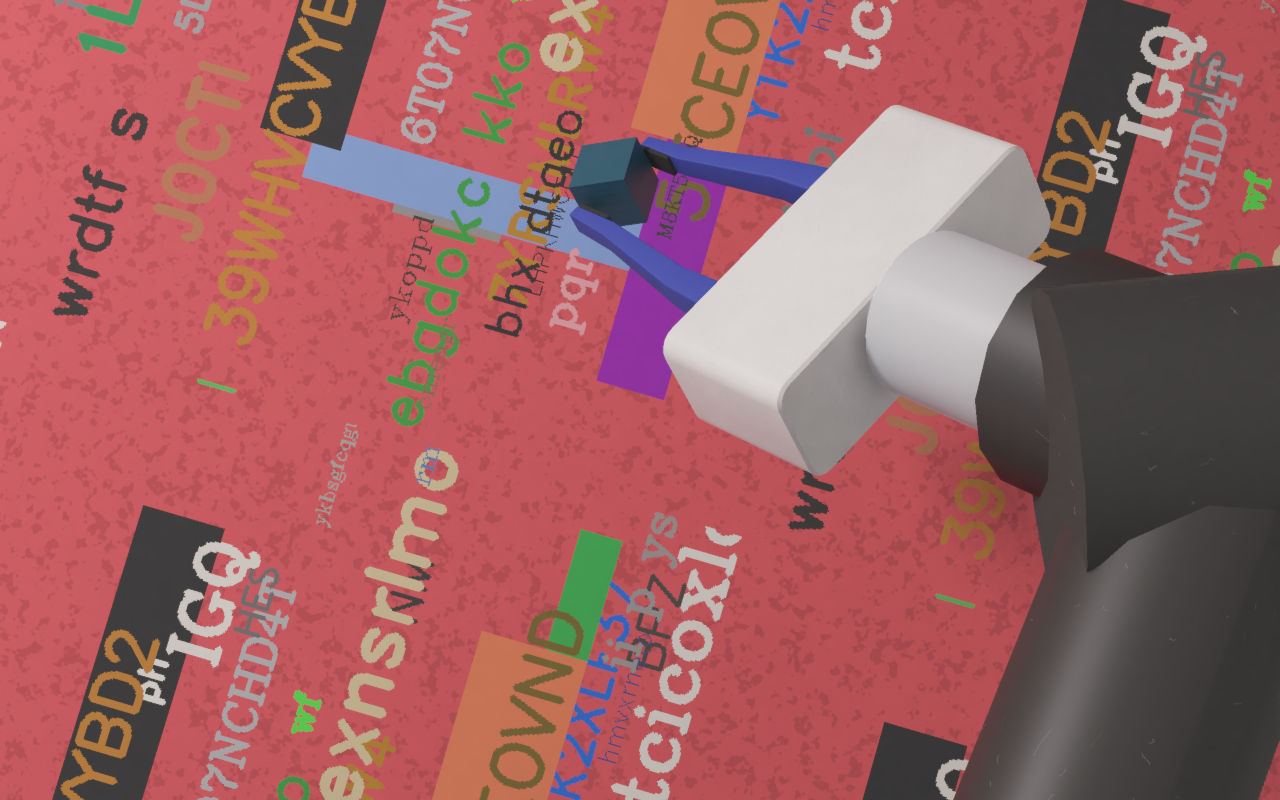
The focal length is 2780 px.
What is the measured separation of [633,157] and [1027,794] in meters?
0.341

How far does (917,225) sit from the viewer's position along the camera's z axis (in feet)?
2.965

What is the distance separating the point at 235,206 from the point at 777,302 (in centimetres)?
35.0

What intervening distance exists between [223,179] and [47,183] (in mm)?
74

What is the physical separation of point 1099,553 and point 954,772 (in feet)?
1.295

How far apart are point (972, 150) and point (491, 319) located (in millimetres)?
309

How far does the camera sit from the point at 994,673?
1.155 meters

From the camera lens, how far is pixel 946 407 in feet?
2.876

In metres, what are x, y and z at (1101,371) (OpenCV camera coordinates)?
(0.128, -0.008, 0.773)

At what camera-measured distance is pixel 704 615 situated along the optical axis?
1.158 m

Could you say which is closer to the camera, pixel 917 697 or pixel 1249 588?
pixel 1249 588

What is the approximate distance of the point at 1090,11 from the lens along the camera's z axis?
1183 mm

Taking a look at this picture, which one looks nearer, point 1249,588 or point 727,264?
point 1249,588

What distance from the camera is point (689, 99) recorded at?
3.869 feet

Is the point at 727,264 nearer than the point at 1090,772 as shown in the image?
No

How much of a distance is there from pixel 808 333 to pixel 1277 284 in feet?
0.524

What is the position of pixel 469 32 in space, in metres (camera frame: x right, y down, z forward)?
(-0.073, -0.156, 1.182)

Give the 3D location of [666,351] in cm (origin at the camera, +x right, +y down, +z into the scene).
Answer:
(0.9, -1.6, 91.5)

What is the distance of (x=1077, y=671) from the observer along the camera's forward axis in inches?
29.85

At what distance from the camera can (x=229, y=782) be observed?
1151 millimetres

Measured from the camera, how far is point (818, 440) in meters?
0.896
